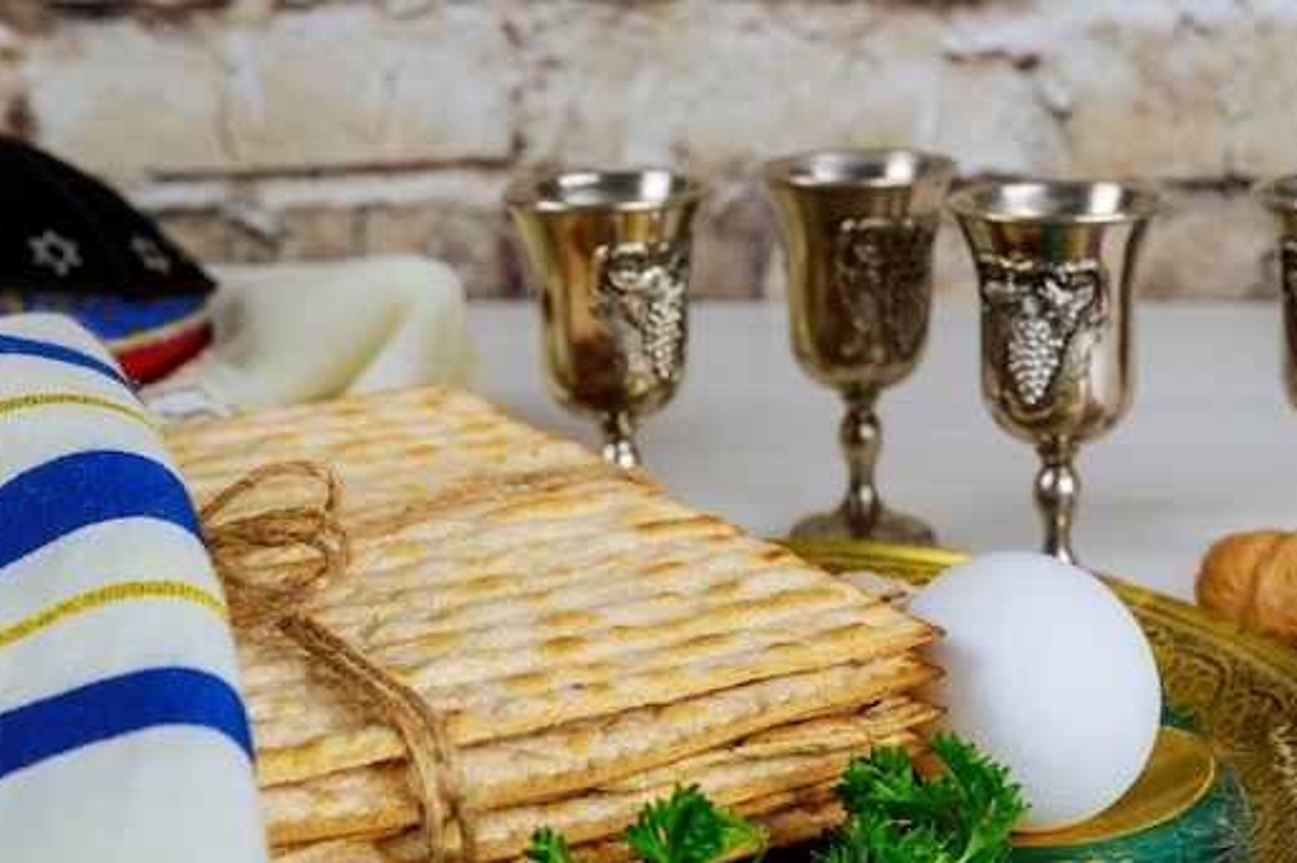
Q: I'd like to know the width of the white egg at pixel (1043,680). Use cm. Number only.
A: 4.5
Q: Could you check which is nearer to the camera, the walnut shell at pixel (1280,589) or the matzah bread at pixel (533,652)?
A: matzah bread
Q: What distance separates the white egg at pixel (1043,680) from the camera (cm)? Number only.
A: 68.0
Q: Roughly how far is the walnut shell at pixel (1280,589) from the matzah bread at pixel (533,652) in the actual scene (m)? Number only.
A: 0.223
